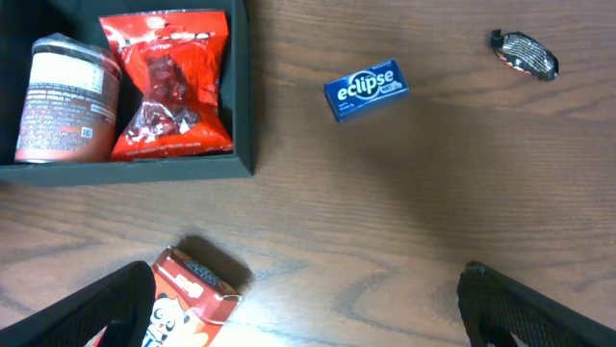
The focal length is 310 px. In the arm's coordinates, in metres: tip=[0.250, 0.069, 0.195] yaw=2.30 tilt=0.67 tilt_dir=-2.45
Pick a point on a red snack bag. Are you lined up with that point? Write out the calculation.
Red snack bag: pixel (167, 42)
Spot straight below the gripper: (299, 262)
Offset right in the picture ≈ -0.125 m
Offset up in the picture ≈ 0.196 m
Picture right, in the arm's axes = (cos(yaw), sin(yaw)) = (cos(2.30), sin(2.30)) = (-0.666, 0.746)
Picture up, in the arm's axes = (-sin(yaw), cos(yaw)) = (-0.746, -0.666)
Move = offset right × picture right + offset up × picture up = -0.125 × (-0.666, 0.746) + 0.196 × (-0.746, -0.666) = (-0.063, -0.224) m
Target = tip + move = (0.250, 0.069) + (-0.063, -0.224) = (0.187, -0.155) m
Distance to move = √((-0.063)² + (-0.224)²) = 0.233 m
Lined up (within 0.02 m)? 0.233 ≥ 0.02, so no
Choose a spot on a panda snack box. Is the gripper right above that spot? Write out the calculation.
Panda snack box: pixel (197, 300)
Spot straight below the gripper: (299, 262)
Offset right in the picture ≈ -0.080 m
Offset up in the picture ≈ -0.028 m
Picture right, in the arm's axes = (cos(yaw), sin(yaw)) = (cos(2.30), sin(2.30)) = (-0.666, 0.746)
Picture up, in the arm's axes = (-sin(yaw), cos(yaw)) = (-0.746, -0.666)
Move = offset right × picture right + offset up × picture up = -0.080 × (-0.666, 0.746) + (-0.028) × (-0.746, -0.666) = (0.074, -0.041) m
Target = tip + move = (0.250, 0.069) + (0.074, -0.041) = (0.324, 0.028) m
Distance to move = √(0.074² + (-0.041)²) = 0.085 m
Lined up (within 0.02 m)? 0.085 ≥ 0.02, so no
